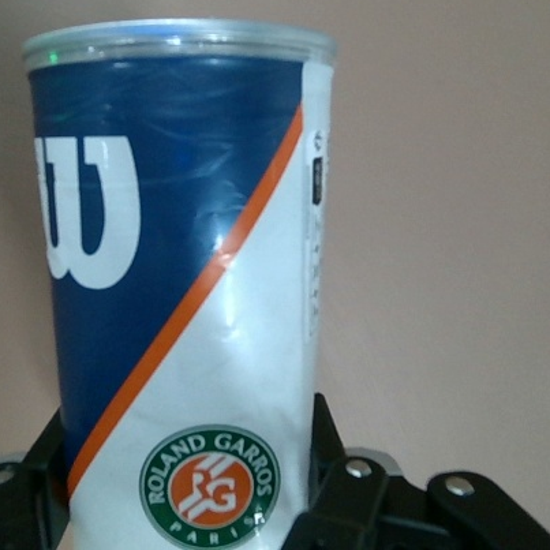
**Straight-line distance, gripper fingertips to the tennis can seen at (179, 279), in m? Answer in JSON.**
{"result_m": 0.079}

